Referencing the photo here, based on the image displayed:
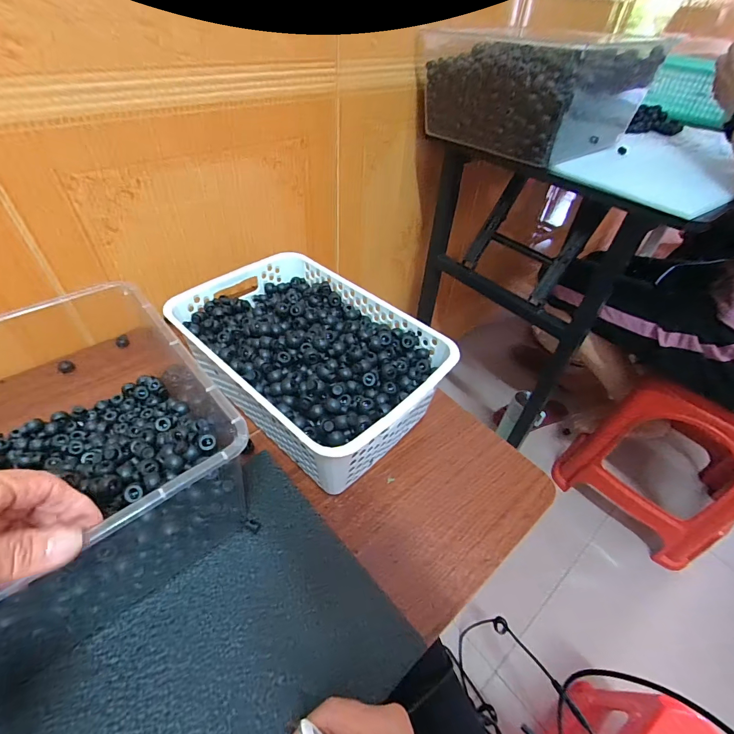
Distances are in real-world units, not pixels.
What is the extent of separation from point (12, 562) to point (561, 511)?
3.617ft

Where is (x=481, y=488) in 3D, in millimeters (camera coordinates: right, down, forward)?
(131, 139, 439)

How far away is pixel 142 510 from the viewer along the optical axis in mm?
244

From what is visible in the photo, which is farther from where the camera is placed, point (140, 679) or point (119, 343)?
point (119, 343)

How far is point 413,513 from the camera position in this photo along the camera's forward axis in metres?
0.41

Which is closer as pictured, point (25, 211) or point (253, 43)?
point (25, 211)

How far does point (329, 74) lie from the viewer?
0.56 m

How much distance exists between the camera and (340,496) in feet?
1.37

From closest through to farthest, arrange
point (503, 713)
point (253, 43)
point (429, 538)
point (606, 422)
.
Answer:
point (429, 538) → point (253, 43) → point (503, 713) → point (606, 422)

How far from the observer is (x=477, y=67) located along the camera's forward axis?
22.30 inches

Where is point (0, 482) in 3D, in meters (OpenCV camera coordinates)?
(-0.196, 0.061, 0.205)

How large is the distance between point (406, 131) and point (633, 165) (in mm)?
371

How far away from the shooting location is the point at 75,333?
0.52m

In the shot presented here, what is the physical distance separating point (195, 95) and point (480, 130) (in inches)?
15.93

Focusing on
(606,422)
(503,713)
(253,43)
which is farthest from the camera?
(606,422)

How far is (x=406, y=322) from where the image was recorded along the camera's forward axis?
46.8 centimetres

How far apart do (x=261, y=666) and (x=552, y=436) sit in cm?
101.6

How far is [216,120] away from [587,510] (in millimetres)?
1172

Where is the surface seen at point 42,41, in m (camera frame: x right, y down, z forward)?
(-0.311, -0.312, 0.368)

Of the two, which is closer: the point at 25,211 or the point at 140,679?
the point at 140,679

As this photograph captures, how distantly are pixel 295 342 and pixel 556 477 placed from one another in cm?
90.4

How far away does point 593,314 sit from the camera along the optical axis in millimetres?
625

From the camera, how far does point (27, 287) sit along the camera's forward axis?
0.47 m
